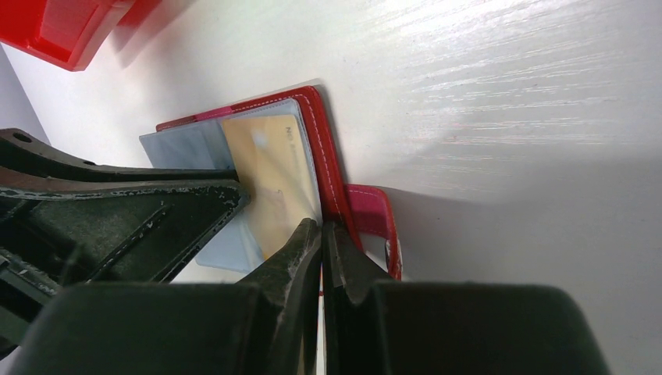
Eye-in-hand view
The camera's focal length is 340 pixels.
how far away is the card holder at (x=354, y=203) from the camera in this shot
Answer in cm. A rough figure will do. Tell me briefly.
About 14 cm.
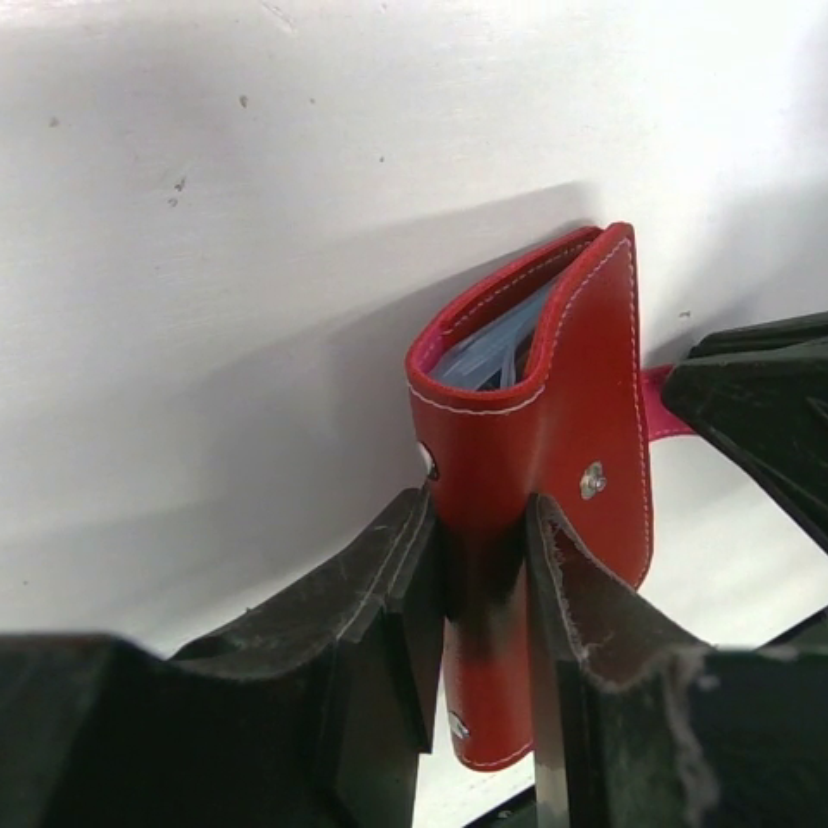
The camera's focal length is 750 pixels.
how far away is the card holder at (x=509, y=440) from the camera in this shot
Answer in cm. A rough figure will do. Tell me briefly.
About 12 cm.
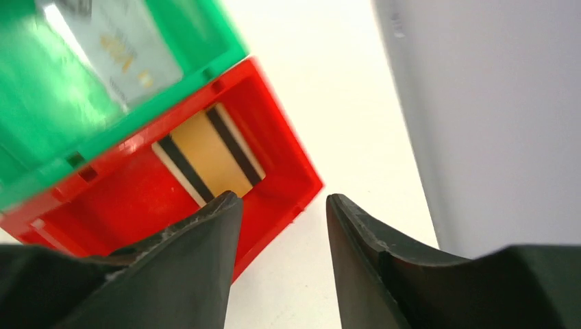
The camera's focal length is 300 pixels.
how far away is the gold credit card at (x=204, y=153) from the camera in this shot
Answer in cm. A rough figure will do. Tell me briefly.
About 26 cm.
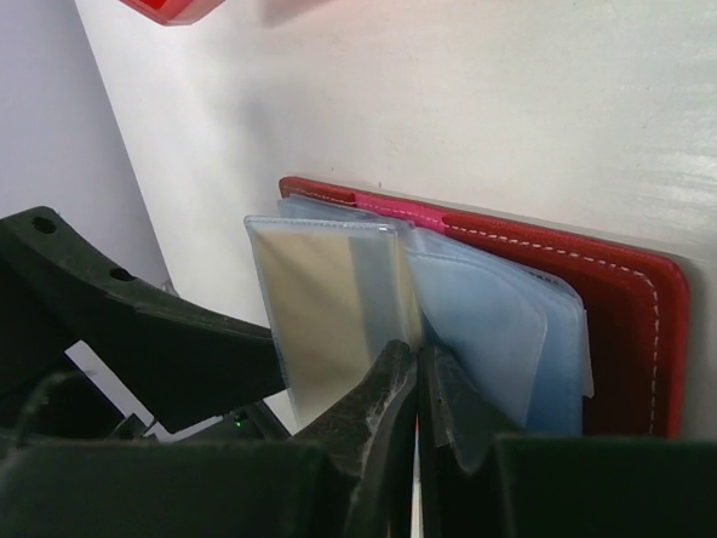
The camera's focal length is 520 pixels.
how far away is the card holder at (x=626, y=281) from the camera in this shot
Answer in cm. A rough figure will do. Tell me briefly.
About 9 cm.
